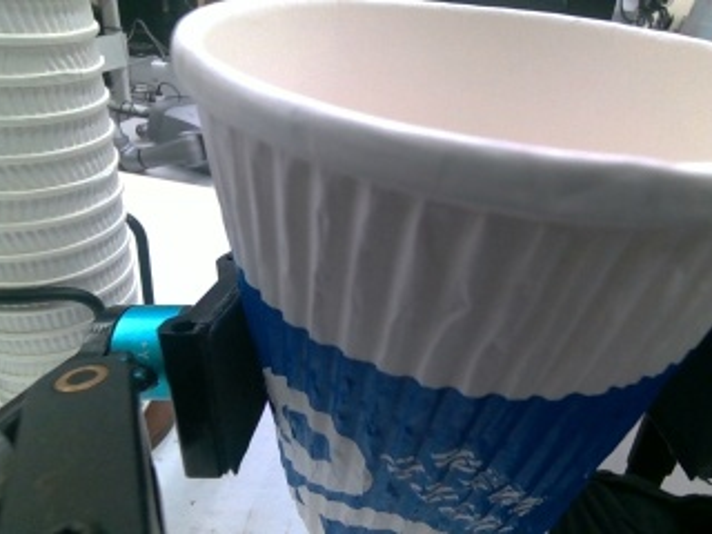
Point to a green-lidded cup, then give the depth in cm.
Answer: I can't spot any green-lidded cup.
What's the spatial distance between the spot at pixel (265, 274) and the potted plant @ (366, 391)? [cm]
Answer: I can't tell, because I don't see any potted plant.
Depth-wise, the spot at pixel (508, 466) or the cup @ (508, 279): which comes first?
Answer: the cup @ (508, 279)
